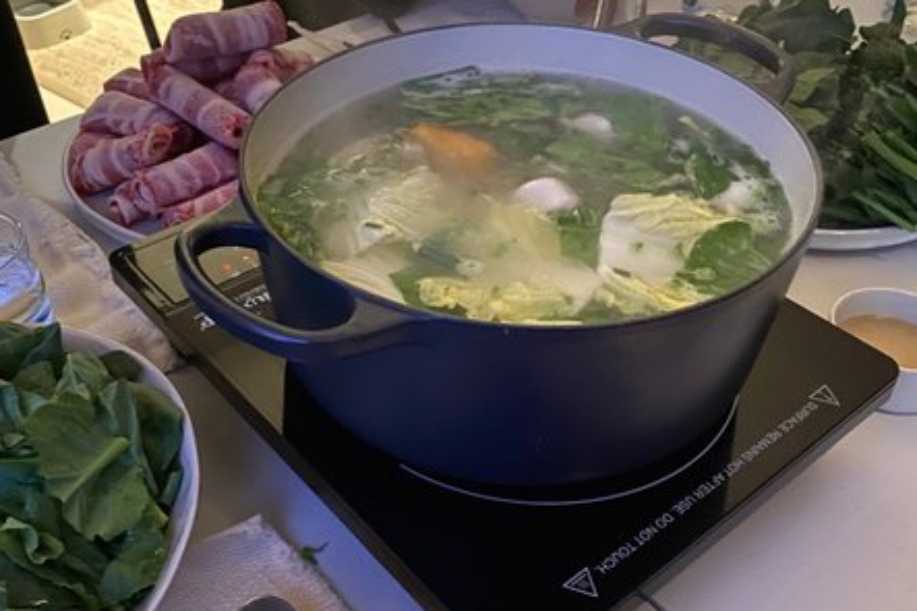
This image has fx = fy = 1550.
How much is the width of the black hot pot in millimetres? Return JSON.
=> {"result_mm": 242}
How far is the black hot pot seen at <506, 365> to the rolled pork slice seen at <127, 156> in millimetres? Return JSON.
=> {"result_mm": 351}
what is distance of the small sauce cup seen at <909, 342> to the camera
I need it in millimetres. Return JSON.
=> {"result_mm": 780}
